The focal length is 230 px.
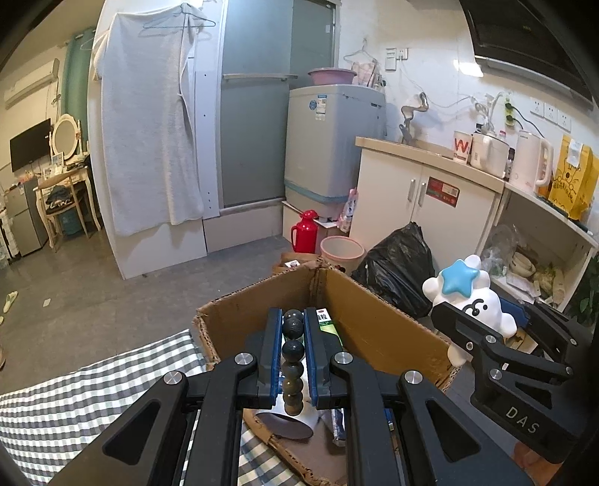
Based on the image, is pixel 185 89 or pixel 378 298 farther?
pixel 185 89

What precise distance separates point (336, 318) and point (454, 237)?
0.703 metres

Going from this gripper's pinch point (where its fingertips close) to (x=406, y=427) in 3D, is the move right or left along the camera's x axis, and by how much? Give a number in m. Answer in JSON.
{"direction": "right", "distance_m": 0.035}

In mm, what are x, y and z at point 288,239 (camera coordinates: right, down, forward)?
(-14, -123, 1713)

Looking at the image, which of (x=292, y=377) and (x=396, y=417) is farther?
(x=292, y=377)

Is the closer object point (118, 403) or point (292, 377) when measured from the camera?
point (292, 377)

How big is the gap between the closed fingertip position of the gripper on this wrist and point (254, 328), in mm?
246

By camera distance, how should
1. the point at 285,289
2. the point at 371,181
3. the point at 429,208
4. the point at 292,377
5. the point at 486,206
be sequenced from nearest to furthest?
1. the point at 292,377
2. the point at 285,289
3. the point at 486,206
4. the point at 429,208
5. the point at 371,181

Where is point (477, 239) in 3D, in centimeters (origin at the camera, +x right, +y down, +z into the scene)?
(71.2, -6.4, 66.5)

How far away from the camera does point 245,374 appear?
7.2 cm

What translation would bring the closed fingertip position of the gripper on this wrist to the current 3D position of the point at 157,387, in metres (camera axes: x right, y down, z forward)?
(-0.043, 0.008, -0.074)

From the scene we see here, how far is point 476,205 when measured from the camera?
63.9 centimetres

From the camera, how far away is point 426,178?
0.796 metres

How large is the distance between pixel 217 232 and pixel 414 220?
3.897ft

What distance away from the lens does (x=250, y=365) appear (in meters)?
0.075

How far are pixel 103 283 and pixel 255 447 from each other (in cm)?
156.7

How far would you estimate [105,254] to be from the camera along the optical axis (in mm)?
1432

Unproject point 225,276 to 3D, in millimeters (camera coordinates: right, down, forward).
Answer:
(-383, 116, 1325)

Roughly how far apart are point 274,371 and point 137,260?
1467mm

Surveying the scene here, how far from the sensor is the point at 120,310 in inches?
39.03

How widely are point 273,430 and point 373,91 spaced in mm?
1474

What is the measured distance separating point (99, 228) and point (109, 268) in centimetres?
94.8

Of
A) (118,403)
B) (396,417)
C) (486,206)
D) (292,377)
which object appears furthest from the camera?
(486,206)

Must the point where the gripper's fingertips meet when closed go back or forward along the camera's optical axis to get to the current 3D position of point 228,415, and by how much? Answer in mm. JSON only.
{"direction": "back", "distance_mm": 81}

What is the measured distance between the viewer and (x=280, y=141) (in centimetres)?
140.5

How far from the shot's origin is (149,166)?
985mm

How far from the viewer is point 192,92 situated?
0.932 metres
